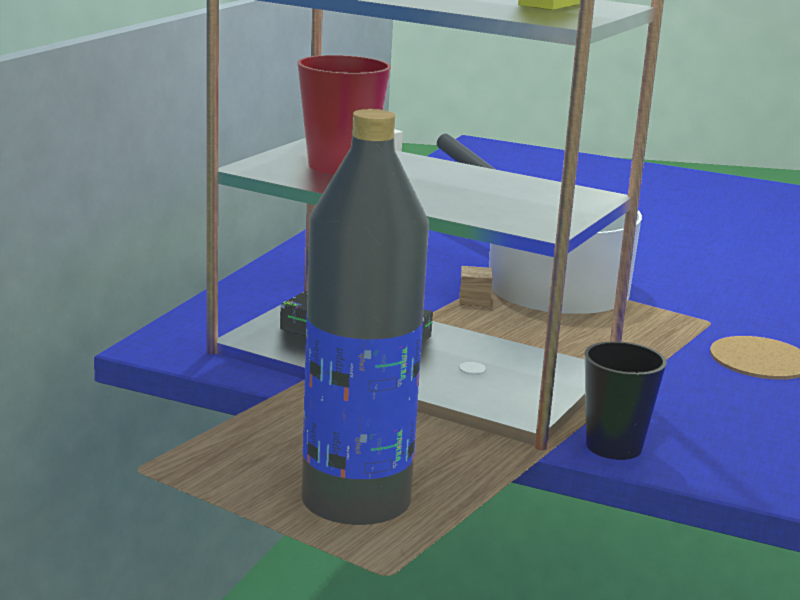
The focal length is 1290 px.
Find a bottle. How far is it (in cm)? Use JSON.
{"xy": [364, 333], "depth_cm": 93.7}
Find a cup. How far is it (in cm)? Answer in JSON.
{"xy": [337, 102], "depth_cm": 119.1}
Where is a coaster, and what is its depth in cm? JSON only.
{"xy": [757, 357], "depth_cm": 133.8}
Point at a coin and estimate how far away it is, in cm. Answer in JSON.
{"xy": [472, 368], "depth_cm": 124.7}
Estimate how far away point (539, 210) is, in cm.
115.2
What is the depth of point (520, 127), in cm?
461.2
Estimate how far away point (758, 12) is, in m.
4.415
